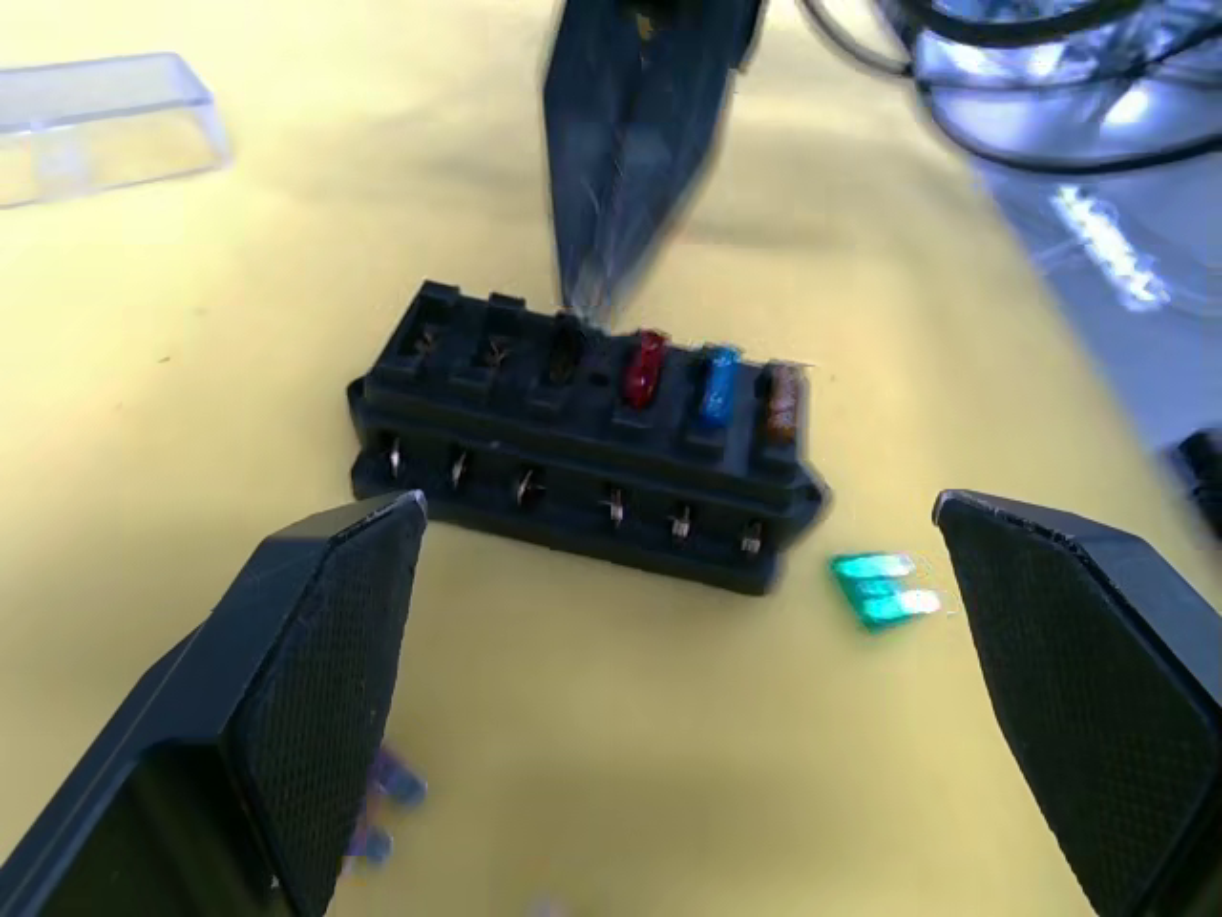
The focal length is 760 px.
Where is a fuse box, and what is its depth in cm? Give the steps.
Location: (548, 430)
Edge pixels: (564, 549), (613, 337)
Span in pixels = √((613 - 564)² + (549 - 337)²) = 218 px
Real span ≈ 4.6 cm
Distance from the camera = focal length × real span / span in pixels = 760 × 4.6 / 218 = 16.0 cm
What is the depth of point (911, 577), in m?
0.164
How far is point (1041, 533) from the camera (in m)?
0.079
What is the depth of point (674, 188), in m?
0.154
